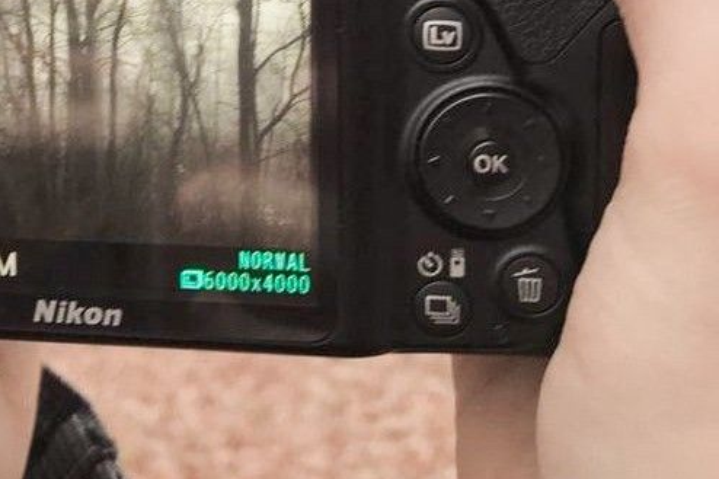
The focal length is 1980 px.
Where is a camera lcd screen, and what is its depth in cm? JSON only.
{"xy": [90, 112], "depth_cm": 27.2}
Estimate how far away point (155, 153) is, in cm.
27.0
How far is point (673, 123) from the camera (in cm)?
24.0
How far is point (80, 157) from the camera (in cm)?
27.2
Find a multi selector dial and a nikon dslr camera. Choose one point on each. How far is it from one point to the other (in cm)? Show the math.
Multi selector dial: at (488, 159), depth ≈ 26.4 cm
Nikon dslr camera: at (175, 32), depth ≈ 27.0 cm
Difference across the image ≈ 4.5 cm
Depth difference = 27.0 - 26.4 = 0.6 cm
Straight-line distance = sqrt(difference across the image^2 + depth difference^2) = sqrt(4.5^2 + 0.6^2) = 4.5 cm
